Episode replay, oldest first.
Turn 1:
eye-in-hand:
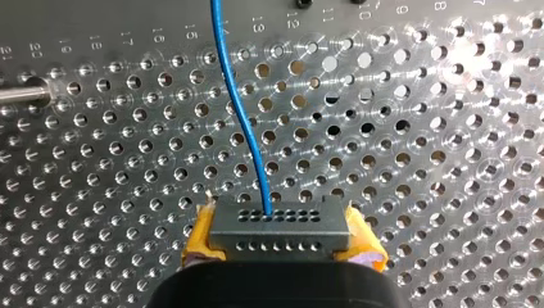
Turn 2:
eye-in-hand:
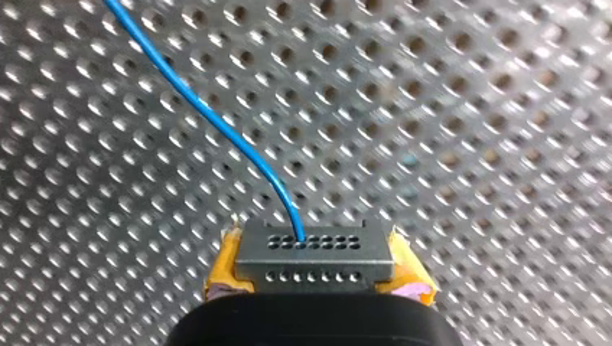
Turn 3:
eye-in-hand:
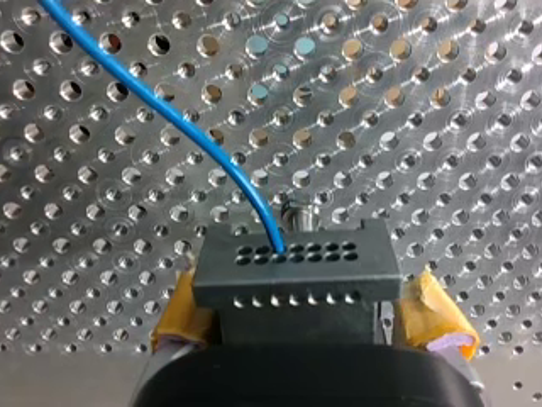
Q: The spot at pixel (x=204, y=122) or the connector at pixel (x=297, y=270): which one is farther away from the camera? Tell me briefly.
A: the spot at pixel (x=204, y=122)
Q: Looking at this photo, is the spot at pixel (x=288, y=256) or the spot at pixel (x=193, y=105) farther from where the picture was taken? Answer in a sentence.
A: The spot at pixel (x=193, y=105) is more distant.
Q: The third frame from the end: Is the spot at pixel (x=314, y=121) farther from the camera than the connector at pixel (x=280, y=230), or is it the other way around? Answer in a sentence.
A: I'd go with the spot at pixel (x=314, y=121).
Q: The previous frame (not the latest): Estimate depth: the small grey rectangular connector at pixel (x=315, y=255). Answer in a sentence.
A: It's 121 millimeters away.
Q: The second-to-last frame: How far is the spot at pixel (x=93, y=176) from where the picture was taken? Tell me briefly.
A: 250 millimeters.
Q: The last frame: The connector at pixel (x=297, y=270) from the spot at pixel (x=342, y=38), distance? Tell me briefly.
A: About 129 millimeters.
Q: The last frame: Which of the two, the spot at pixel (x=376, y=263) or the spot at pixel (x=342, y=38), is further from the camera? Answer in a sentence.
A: It would be the spot at pixel (x=342, y=38).
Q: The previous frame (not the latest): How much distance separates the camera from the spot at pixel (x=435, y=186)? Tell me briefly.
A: 231 millimeters, roughly.
